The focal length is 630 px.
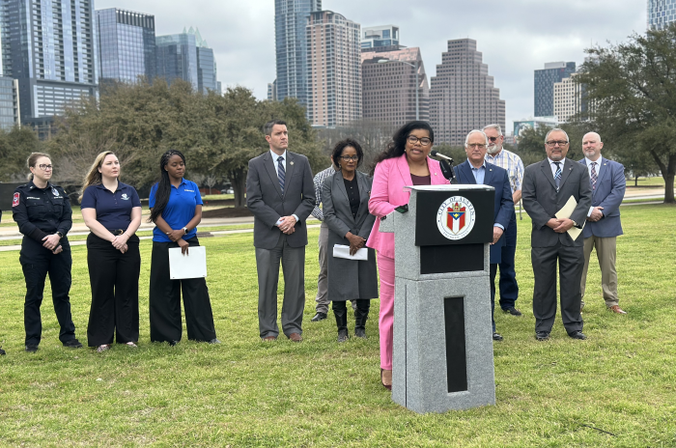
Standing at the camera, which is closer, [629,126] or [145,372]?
[145,372]

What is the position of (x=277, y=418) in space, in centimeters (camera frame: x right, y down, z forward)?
(-44, 142, 457)

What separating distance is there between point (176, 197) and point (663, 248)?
38.2 feet

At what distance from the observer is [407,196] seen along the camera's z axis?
5.10 meters

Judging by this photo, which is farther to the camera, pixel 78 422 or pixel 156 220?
pixel 156 220

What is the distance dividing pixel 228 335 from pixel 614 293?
4934 millimetres

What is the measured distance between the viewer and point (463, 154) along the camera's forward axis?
7931cm

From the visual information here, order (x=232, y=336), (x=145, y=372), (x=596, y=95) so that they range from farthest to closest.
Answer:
(x=596, y=95) → (x=232, y=336) → (x=145, y=372)

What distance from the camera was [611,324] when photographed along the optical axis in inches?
284

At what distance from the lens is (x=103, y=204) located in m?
6.79

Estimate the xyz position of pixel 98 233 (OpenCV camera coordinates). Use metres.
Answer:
(-2.55, 0.10, 6.67)

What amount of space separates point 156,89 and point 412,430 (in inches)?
1982

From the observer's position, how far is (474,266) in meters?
4.64

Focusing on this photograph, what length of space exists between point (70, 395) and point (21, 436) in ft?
2.93

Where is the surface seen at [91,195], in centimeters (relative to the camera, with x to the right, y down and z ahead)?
(-267, -31, 678)

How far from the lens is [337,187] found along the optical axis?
7258 mm

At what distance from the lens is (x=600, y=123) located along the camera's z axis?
37.1 meters

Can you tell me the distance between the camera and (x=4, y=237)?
22.9 m

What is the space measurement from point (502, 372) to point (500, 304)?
2999 mm

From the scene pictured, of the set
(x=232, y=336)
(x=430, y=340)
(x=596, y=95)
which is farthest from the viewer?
(x=596, y=95)

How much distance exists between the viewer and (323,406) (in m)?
4.79

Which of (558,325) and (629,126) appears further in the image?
(629,126)

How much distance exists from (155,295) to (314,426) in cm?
325
